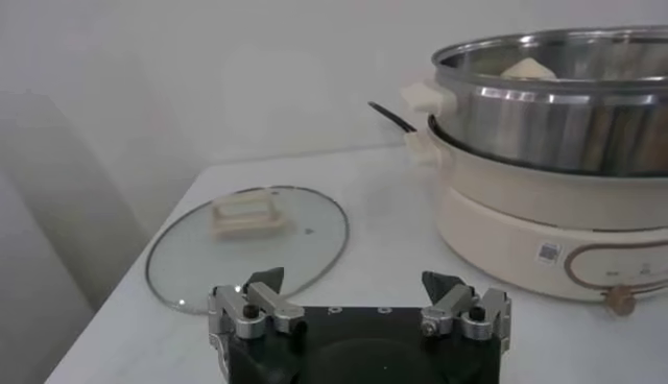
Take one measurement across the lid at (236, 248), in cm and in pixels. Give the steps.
Actual size ~ 27.8 cm
Edges: (146, 268), (348, 225)
Size in pixels = sqrt((348 - 146)**2 + (268 - 225)**2) = 207 px
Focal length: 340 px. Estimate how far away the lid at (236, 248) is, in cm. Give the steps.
Depth = focal length * actual size / size in pixels = 340 * 27.8 / 207 = 45.7 cm
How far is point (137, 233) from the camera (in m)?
0.811
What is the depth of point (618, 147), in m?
0.254
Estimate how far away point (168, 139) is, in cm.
69.7
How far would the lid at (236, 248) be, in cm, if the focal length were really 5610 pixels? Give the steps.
Depth = focal length * actual size / size in pixels = 5610 * 27.8 / 207 = 753.4 cm
